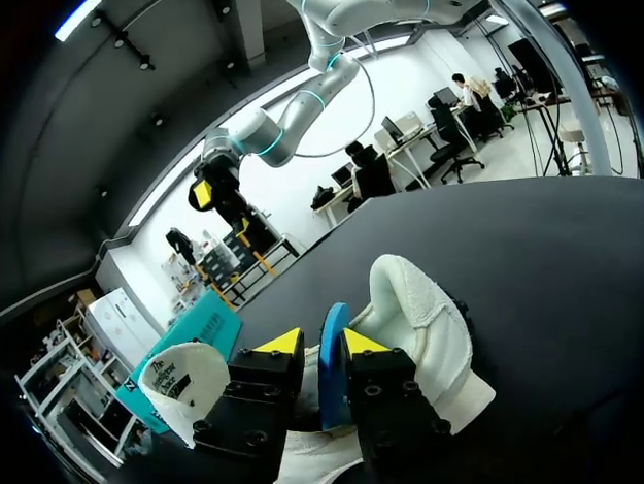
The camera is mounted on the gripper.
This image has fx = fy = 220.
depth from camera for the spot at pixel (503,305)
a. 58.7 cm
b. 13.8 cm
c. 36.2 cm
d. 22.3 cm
b. 13.8 cm
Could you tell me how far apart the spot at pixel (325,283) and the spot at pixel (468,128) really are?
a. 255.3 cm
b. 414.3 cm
b. 414.3 cm
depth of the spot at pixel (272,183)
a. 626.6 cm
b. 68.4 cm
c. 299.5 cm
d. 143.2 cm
c. 299.5 cm
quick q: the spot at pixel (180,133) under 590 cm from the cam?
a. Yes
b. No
a. Yes
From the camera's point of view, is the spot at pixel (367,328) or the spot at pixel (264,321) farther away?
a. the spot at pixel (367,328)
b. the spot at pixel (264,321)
b. the spot at pixel (264,321)
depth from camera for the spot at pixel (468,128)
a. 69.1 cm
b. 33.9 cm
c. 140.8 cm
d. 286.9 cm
d. 286.9 cm
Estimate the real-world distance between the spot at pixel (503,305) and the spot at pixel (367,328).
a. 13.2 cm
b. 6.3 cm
a. 13.2 cm
